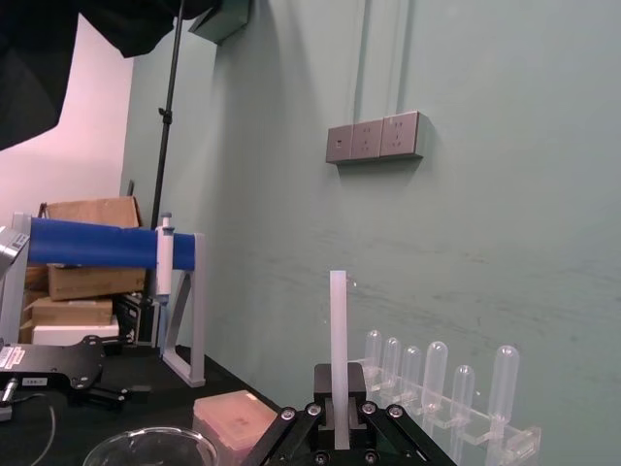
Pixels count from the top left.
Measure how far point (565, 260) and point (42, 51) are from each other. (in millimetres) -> approximately 1427 millimetres
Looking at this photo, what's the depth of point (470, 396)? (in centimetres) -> approximately 26.8 centimetres
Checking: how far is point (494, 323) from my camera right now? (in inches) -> approximately 25.6 inches
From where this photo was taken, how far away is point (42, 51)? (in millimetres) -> approximately 1116 millimetres
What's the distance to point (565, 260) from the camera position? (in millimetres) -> approximately 580 millimetres
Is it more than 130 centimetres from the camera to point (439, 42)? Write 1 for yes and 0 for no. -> 0
